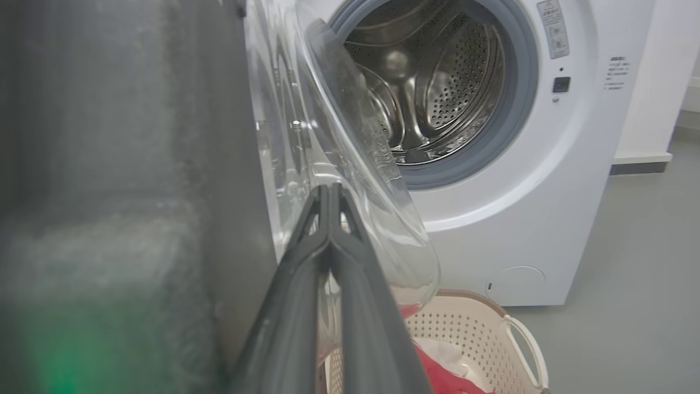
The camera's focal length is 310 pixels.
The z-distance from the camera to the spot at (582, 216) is 0.55 m.
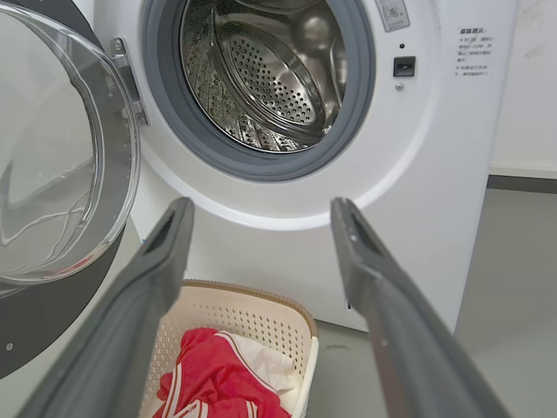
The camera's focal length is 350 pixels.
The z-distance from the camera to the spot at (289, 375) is 0.60 m.
